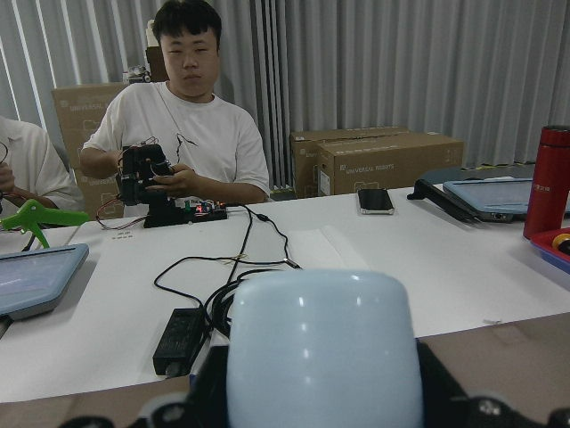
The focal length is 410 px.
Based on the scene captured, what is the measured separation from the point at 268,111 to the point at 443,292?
2.775 meters

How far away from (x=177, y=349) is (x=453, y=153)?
264.5cm

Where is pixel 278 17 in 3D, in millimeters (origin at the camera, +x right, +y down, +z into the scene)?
(-63, -1440, 3032)

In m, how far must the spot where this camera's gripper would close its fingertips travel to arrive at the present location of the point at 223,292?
0.537

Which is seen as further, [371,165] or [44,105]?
[44,105]

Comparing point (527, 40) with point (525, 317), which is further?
point (527, 40)

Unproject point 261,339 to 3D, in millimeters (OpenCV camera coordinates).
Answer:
(-7, 35, 115)

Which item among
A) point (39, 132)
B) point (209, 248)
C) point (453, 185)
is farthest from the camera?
point (39, 132)

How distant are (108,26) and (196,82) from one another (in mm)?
2011

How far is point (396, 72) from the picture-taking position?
10.957 ft

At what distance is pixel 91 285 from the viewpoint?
0.745 metres

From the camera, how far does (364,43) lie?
3.219 metres

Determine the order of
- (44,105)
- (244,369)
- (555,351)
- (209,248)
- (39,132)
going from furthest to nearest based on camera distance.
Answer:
(44,105), (39,132), (209,248), (555,351), (244,369)

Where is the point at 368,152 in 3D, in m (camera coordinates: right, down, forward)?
(0.520, -0.390, 2.646)

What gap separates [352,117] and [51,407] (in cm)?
326.9

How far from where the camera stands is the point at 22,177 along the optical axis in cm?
125.6

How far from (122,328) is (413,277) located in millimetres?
482

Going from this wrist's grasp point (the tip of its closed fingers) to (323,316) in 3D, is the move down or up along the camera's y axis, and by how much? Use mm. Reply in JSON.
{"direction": "up", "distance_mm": 29}

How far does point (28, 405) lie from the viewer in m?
0.391

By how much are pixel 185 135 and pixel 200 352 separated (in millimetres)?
919

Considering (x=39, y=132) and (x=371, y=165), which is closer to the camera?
(x=39, y=132)

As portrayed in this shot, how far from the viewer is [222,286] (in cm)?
69.0

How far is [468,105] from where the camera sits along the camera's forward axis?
139.12 inches

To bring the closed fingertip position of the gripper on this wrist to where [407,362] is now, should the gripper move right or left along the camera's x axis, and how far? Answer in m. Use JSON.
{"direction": "right", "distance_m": 0.022}

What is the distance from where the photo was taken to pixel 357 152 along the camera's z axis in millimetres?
2636

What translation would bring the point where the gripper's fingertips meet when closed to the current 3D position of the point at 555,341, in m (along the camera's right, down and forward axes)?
(0.276, 0.080, 0.282)

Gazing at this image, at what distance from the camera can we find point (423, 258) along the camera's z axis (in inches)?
30.85
